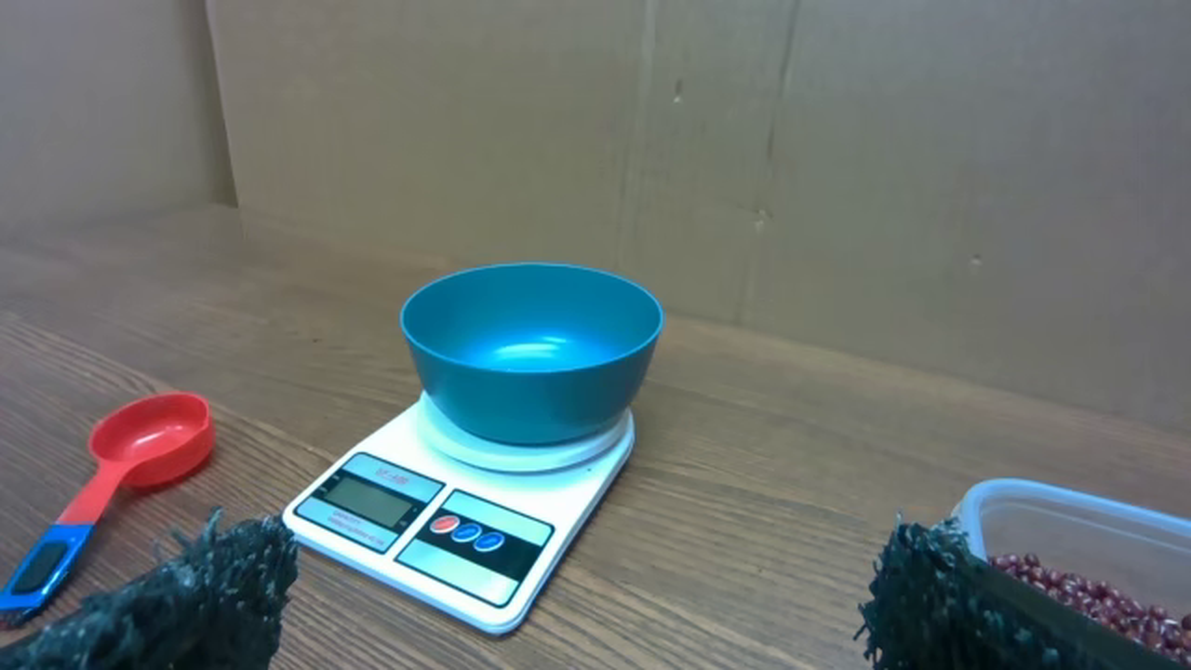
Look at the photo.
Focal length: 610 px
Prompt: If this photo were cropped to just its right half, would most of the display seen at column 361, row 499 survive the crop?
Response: no

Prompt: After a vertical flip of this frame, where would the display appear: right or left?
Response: left

